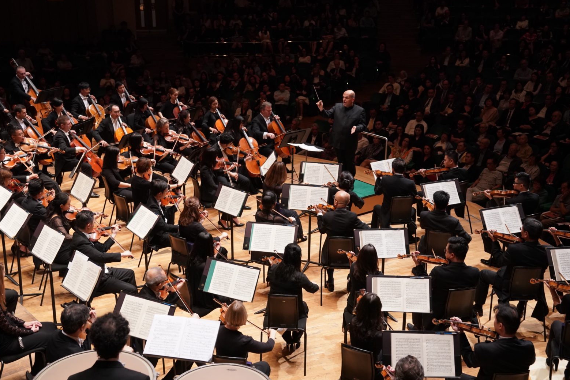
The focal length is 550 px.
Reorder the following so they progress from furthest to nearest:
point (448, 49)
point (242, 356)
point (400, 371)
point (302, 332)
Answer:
point (448, 49) → point (302, 332) → point (242, 356) → point (400, 371)

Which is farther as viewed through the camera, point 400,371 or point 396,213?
point 396,213

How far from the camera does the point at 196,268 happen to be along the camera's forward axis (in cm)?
501

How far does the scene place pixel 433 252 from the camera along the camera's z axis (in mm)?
5675

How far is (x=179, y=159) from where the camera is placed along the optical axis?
7.23 metres

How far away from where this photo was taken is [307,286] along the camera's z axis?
15.9 feet

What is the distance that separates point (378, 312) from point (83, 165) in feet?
17.1

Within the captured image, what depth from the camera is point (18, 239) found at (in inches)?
228

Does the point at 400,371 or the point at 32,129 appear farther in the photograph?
the point at 32,129

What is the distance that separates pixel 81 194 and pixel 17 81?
4.58m

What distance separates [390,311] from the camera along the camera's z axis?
4.45 meters

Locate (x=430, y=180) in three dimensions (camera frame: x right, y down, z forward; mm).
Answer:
(2326, -158, 8707)

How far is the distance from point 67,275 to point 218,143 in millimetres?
4013

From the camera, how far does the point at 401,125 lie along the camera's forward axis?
401 inches

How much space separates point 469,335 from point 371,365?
1941mm

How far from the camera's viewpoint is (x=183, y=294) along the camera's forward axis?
4980 mm

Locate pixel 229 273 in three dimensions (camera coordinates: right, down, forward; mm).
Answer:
(-473, 715, 4662)

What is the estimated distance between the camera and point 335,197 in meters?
5.93

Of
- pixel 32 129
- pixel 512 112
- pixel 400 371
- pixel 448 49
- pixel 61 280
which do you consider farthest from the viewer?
pixel 448 49

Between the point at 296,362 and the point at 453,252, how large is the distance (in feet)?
5.61

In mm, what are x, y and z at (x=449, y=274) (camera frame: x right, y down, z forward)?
(1447, 740, 4804)

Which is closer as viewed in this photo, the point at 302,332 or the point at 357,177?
the point at 302,332

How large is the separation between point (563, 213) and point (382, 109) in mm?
4878
